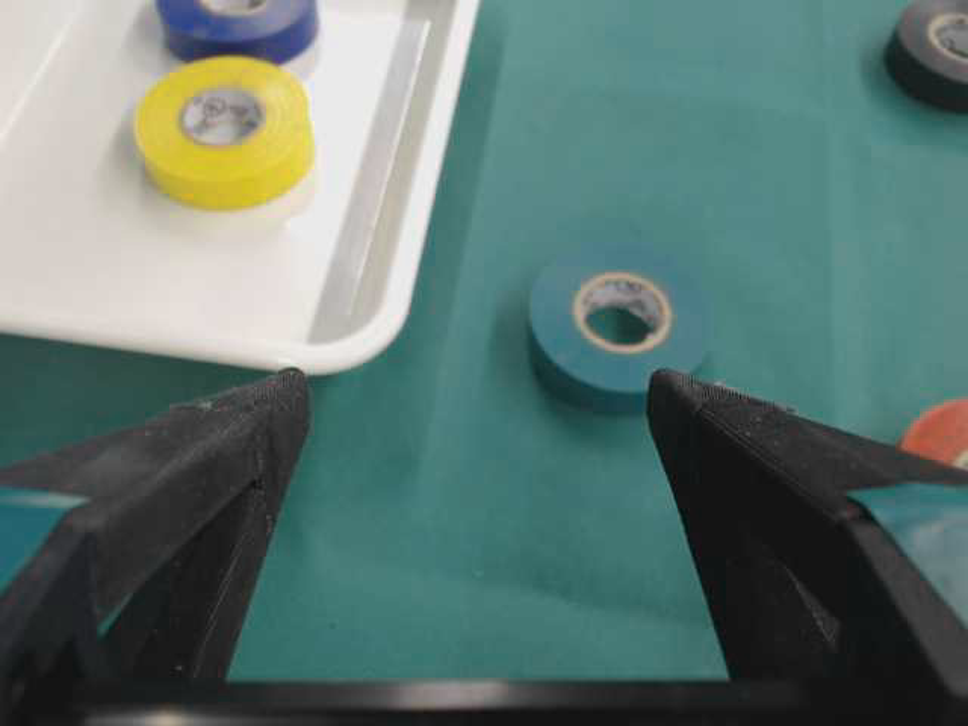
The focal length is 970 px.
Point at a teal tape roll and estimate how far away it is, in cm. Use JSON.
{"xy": [599, 374], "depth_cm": 35.7}
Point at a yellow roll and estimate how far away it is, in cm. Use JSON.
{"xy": [223, 129], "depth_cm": 42.0}
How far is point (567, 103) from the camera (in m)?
0.463
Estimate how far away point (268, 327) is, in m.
0.384
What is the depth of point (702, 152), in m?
0.449
